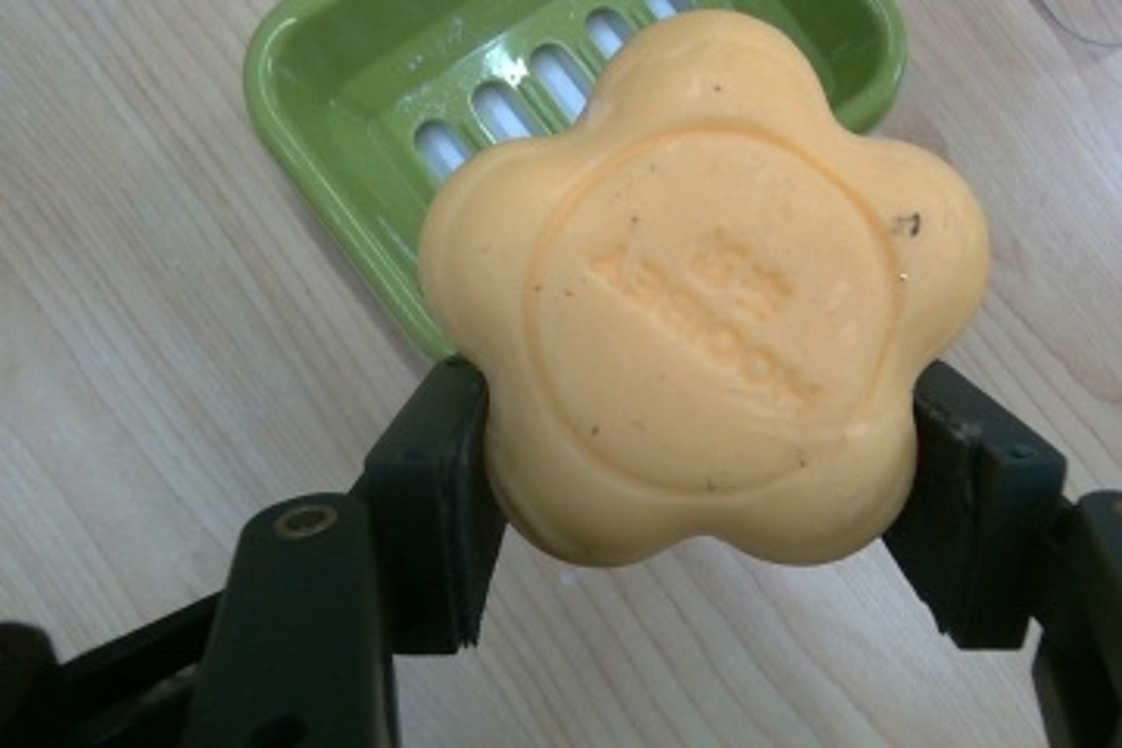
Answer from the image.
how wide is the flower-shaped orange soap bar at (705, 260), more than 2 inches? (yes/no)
yes
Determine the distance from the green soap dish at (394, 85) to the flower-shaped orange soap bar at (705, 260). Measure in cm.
12.0 centimeters
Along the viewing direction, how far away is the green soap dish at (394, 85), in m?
0.154 meters
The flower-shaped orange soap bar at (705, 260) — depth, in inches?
2.7 inches
